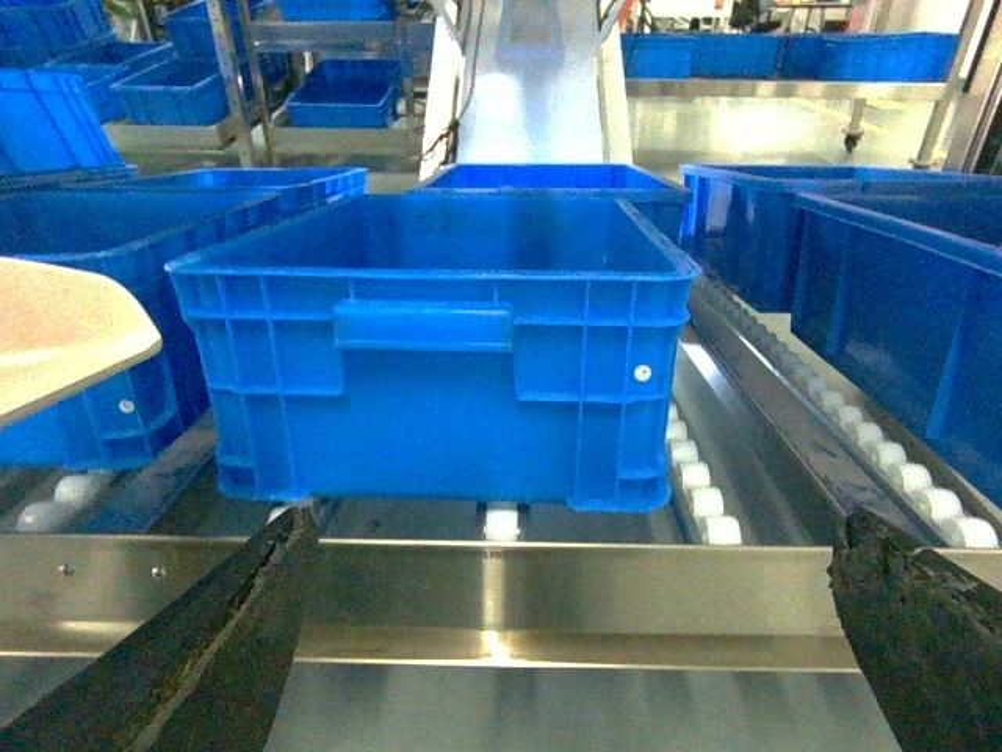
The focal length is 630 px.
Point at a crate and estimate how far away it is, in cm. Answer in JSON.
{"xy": [498, 329], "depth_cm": 35.8}
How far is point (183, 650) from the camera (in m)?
0.069
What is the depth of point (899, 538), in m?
0.090
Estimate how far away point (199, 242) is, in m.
0.567
